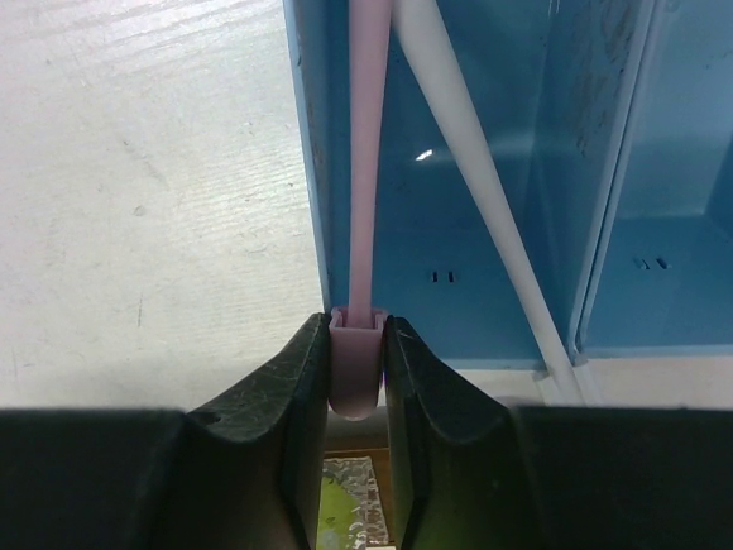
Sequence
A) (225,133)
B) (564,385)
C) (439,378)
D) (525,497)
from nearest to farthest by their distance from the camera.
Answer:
1. (525,497)
2. (439,378)
3. (564,385)
4. (225,133)

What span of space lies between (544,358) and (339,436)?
157 mm

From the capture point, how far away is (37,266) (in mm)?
229

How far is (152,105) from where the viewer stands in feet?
0.603

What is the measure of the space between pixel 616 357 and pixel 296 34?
12.4 cm

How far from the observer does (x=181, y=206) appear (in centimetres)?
20.9

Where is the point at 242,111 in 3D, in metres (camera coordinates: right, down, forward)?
(-0.047, -0.061, 0.185)

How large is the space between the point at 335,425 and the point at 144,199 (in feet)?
0.508

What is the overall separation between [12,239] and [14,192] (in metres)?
0.026

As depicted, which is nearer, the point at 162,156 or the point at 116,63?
the point at 116,63

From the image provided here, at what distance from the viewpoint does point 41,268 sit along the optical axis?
0.230 metres

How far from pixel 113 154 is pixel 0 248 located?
80mm

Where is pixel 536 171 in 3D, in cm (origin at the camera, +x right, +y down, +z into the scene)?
(6.2, -3.8, 18.0)

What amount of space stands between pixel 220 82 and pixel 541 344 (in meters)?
0.141

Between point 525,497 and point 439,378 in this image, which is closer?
point 525,497

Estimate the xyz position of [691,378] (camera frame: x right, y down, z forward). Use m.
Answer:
(0.171, 0.055, 0.261)

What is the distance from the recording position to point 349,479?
9.86 inches

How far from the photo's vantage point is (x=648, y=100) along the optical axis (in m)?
0.175

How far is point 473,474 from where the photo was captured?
0.039m

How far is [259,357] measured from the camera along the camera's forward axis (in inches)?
10.22

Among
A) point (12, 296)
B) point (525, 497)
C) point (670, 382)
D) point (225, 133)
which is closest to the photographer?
point (525, 497)

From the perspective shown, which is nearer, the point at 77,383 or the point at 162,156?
the point at 162,156

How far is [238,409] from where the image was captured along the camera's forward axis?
0.078 metres
